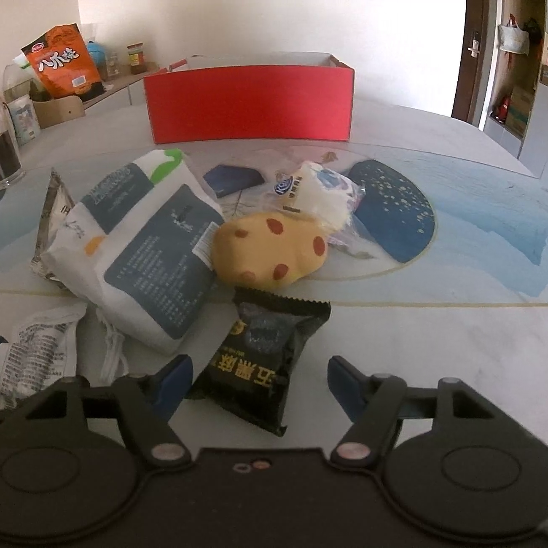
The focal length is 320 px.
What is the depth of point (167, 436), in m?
0.062
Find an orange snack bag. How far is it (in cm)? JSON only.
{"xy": [63, 63], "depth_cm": 54.1}
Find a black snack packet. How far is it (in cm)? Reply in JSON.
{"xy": [265, 358], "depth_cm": 14.7}
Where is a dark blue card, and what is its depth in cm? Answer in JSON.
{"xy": [233, 179], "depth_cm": 31.6}
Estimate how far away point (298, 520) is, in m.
0.040
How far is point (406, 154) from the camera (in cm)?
36.8
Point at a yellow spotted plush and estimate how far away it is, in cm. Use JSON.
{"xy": [269, 249], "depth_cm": 17.7}
